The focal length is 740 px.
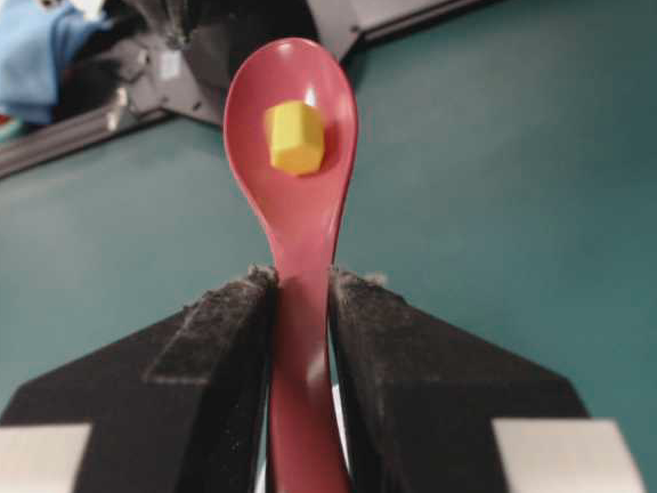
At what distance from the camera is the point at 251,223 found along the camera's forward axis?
591 millimetres

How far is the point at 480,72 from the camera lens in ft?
2.050

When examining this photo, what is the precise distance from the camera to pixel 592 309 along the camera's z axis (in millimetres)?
485

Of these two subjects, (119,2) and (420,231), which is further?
(119,2)

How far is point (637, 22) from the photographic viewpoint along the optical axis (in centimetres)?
61.5

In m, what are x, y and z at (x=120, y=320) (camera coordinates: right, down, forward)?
(-0.161, 0.057, 0.569)

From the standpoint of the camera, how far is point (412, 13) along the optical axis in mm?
670

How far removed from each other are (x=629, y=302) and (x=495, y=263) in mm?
90

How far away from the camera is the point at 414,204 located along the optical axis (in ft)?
1.854

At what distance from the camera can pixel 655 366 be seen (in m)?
0.455

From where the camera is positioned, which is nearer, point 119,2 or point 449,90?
point 449,90

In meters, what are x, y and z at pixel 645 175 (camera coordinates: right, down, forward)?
(0.225, -0.051, 0.533)

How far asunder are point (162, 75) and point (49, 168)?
0.444ft

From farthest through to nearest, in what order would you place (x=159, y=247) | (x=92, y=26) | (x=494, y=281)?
(x=92, y=26) > (x=159, y=247) > (x=494, y=281)

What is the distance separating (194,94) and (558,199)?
0.323 m

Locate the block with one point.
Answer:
(295,136)

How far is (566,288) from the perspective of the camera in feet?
1.633

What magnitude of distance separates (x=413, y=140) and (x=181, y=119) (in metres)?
0.219

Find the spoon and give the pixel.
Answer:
(294, 207)
